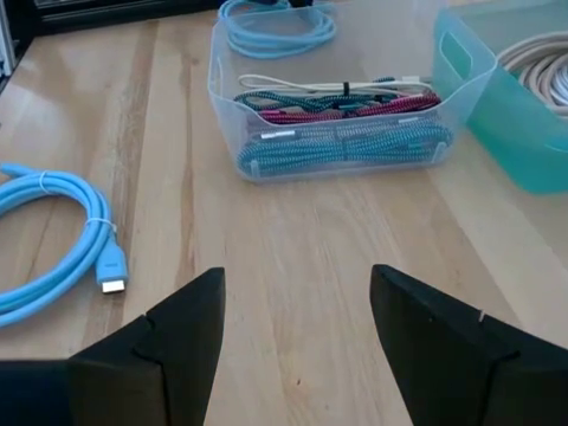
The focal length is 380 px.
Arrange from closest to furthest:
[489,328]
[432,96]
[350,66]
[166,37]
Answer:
1. [489,328]
2. [432,96]
3. [350,66]
4. [166,37]

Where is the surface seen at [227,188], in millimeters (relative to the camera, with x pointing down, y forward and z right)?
(-20, 315, -47)

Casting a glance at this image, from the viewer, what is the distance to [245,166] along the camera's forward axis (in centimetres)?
30.6

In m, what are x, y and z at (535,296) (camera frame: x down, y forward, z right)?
(0.051, 0.241, 0.153)

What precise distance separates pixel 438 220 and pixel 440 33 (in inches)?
7.18

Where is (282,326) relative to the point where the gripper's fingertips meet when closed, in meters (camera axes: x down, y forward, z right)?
(0.050, 0.125, -0.005)

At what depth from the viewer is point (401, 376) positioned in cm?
8.9

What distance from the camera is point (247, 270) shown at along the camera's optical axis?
26.2cm

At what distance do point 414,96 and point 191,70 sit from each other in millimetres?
258

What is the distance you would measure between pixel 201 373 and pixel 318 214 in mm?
220

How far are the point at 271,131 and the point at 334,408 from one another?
18.6 centimetres

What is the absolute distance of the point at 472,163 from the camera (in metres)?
0.32

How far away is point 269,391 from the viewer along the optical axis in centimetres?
20.9

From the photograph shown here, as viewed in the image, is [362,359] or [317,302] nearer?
[362,359]

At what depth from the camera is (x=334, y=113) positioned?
1.146 ft

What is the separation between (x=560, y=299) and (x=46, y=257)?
1.135ft

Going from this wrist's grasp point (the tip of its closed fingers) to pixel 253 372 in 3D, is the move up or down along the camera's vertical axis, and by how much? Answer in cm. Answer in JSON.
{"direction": "down", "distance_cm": 7.1}

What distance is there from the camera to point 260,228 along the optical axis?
0.28 metres

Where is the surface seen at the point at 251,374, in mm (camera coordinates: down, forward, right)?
(92, 215, -19)

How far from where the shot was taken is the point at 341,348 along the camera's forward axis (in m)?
0.22

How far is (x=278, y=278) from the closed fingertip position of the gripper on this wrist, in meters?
0.15

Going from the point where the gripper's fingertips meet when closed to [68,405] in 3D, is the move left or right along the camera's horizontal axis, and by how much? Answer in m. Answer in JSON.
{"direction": "left", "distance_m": 0.024}

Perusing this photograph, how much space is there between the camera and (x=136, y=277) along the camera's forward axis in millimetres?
261

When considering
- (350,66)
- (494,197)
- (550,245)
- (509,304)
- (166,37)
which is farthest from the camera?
(166,37)

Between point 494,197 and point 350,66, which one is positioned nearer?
point 494,197

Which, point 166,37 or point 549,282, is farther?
point 166,37

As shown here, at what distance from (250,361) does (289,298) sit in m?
0.05
